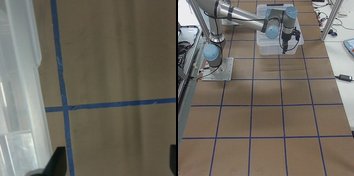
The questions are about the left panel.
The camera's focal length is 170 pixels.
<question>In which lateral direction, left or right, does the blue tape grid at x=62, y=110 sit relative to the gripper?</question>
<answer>left</answer>
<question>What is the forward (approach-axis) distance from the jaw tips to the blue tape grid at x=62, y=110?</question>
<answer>0.167 m</answer>
